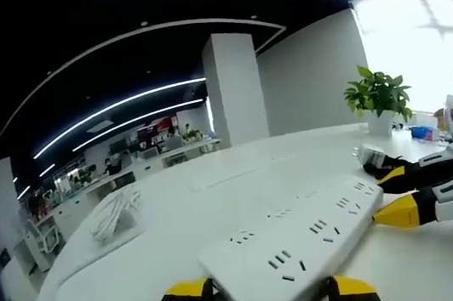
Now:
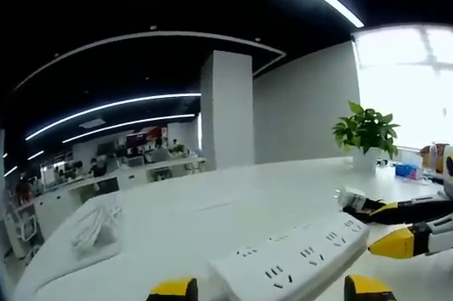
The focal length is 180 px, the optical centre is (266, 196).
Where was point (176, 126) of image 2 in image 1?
[186, 113]
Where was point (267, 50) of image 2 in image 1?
[266, 26]
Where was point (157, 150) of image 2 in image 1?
[169, 139]
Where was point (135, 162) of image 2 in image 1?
[150, 154]
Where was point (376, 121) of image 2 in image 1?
[387, 83]
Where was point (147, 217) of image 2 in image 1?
[166, 197]
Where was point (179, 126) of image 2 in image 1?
[188, 112]
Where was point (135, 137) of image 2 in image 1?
[146, 130]
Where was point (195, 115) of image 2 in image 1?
[203, 99]
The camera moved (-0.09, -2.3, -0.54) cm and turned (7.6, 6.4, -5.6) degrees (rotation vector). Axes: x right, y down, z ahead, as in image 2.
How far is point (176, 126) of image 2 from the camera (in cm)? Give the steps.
In image 1: (186, 113)
Lens distortion: too large to triangulate
Estimated depth: about 439.0 cm
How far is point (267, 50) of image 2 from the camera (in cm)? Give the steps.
In image 1: (266, 26)
Lens distortion: too large to triangulate
Estimated depth: about 232.4 cm
